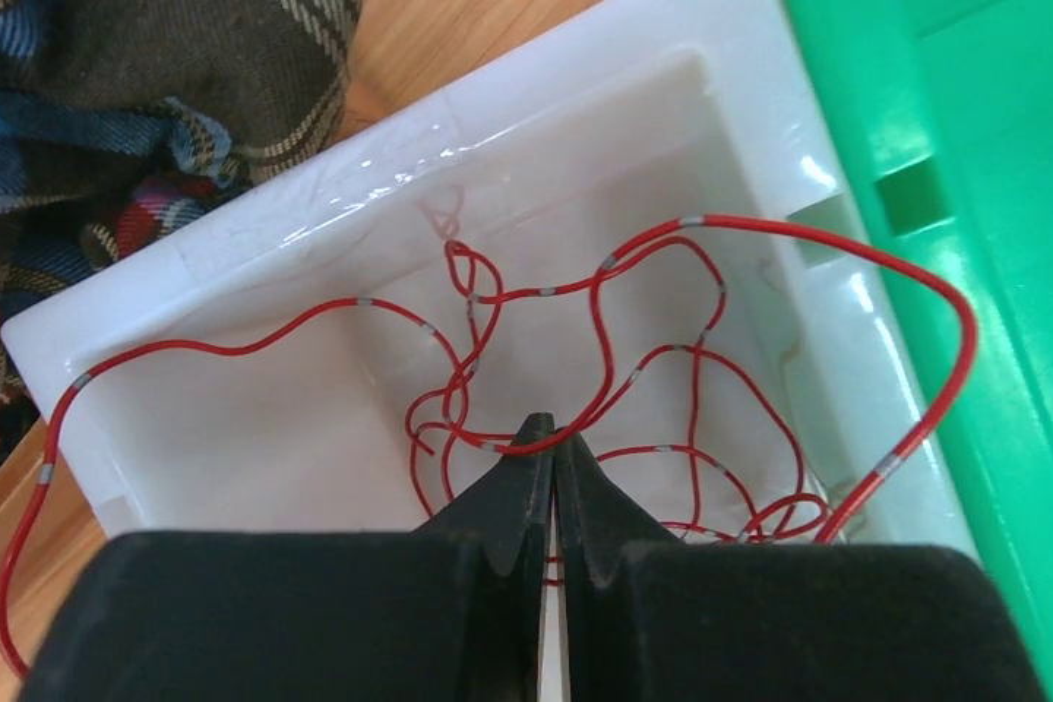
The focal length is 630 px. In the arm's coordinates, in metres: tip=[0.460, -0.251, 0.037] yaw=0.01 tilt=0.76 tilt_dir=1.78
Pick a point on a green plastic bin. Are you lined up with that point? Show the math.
Green plastic bin: pixel (990, 98)
Where the gripper would land if it went straight down: (562, 424)
Gap right in the picture ≈ 0.091 m
Gap up in the picture ≈ 0.077 m
Picture right, in the arm's axes = (cos(yaw), sin(yaw)) = (cos(0.01), sin(0.01)) = (1.000, 0.010)
Picture up, in the arm's axes = (-sin(yaw), cos(yaw)) = (-0.010, 1.000)
Move = gap right × picture right + gap up × picture up = 0.091 × (1.000, 0.010) + 0.077 × (-0.010, 1.000) = (0.090, 0.078) m
Target = tip + move = (0.460, -0.251) + (0.090, 0.078) = (0.550, -0.173) m
Length of the move = √(0.090² + 0.078²) = 0.119 m
Lined up (within 0.02 m)? 0.119 ≥ 0.02, so no
